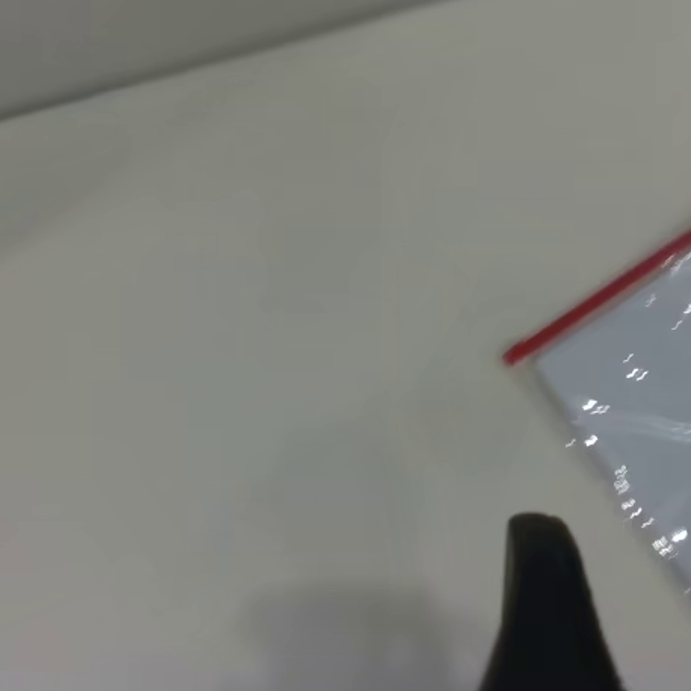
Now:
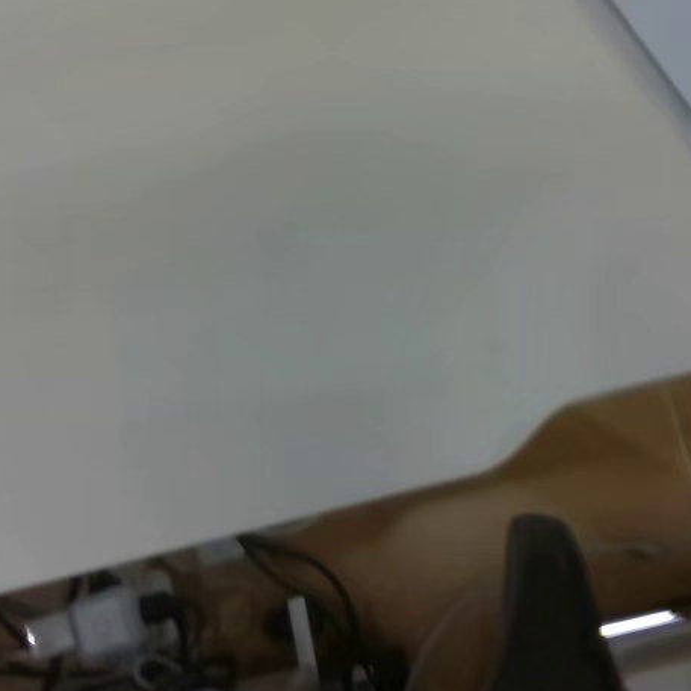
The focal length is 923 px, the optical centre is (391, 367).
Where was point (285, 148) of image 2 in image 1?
[351, 606]
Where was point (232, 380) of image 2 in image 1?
out of view
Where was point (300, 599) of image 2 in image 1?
out of view
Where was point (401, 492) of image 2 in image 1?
out of view
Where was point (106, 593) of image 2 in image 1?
out of view
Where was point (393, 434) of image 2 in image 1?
out of view
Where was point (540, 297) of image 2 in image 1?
out of view
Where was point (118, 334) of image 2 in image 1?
out of view
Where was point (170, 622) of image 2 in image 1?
out of view
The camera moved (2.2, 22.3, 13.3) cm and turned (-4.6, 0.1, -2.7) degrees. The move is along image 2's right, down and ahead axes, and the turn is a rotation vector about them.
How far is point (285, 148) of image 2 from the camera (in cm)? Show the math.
In image 1: (351, 606)
Lens distortion: small
With the camera's turn undone = (351, 606) rotated by (4.6, -0.1, 2.7) degrees = (341, 526)
Disparity in y = 526 - 148 = 378 px
Pixels from centre = 526 - 367 = 159 px
Depth = (focal length * move down - pixels from centre * move ahead) / disparity = (923 * 22.3 - 159 * 13.3) / 378 = (20582.9 - 2114.7) / 378 = 18468.2 / 378 = 48.9 cm
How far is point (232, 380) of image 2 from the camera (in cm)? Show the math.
In image 1: out of view, so can't triangulate
Estimated depth ≈ 46.9 cm
